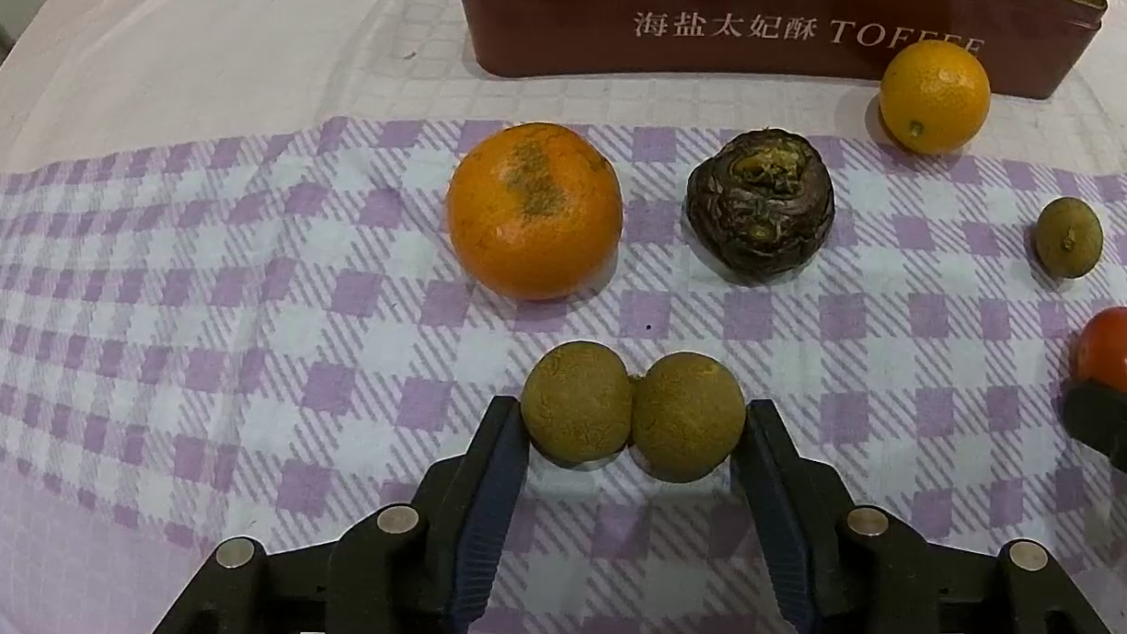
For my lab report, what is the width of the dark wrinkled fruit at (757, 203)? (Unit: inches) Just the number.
1.4
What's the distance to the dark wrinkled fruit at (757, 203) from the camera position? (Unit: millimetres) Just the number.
130
